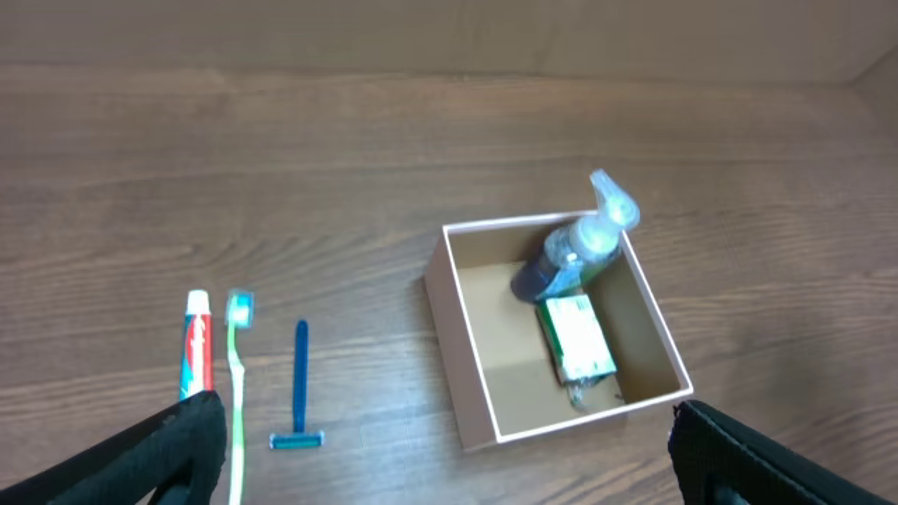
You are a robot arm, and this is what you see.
Of the gripper's left or right sides in the wrist camera view, which one has the toothbrush at (242, 296)? Answer: left
If the red-and-teal toothpaste tube at (198, 317) switched sides relative to the gripper, would it end up on the camera's left? Answer: no
